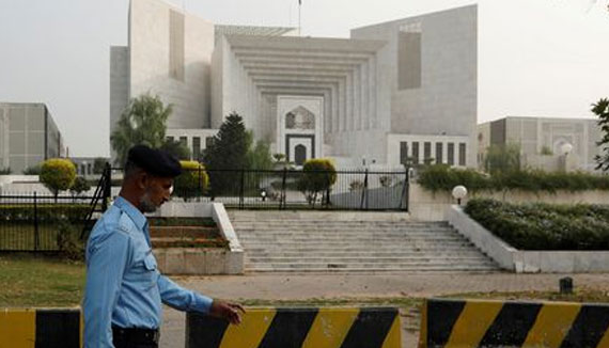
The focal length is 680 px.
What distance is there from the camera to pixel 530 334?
576cm

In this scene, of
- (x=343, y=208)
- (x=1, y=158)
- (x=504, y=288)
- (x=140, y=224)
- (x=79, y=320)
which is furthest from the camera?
(x=1, y=158)

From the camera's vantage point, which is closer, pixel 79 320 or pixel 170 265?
pixel 79 320

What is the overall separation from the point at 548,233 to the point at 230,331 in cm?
1331

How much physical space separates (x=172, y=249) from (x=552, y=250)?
9043 millimetres

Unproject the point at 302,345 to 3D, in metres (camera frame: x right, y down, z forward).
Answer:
(-0.01, 1.29, 5.09)

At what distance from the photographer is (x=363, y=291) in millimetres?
12371

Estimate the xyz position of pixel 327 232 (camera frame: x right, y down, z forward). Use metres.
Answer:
(0.64, 1.63, 18.96)

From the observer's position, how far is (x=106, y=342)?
2.52 meters

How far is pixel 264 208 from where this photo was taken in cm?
2138

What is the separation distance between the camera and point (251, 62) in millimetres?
78804

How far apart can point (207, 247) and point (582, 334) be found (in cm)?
1074

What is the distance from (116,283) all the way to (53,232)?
16.8 meters

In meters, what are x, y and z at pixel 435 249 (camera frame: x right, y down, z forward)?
(3.44, 1.98, 17.83)

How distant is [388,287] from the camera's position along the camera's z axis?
13.0 meters

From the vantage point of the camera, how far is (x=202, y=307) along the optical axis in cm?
328

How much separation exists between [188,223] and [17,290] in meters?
8.16

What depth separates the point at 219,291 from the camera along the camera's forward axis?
12.1 m

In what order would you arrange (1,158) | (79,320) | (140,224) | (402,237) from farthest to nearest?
(1,158) > (402,237) > (79,320) > (140,224)

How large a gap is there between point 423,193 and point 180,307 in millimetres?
19999

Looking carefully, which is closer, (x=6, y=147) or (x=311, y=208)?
(x=311, y=208)

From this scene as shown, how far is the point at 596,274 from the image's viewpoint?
15.6 metres

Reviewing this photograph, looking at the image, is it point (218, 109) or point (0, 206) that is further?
point (218, 109)
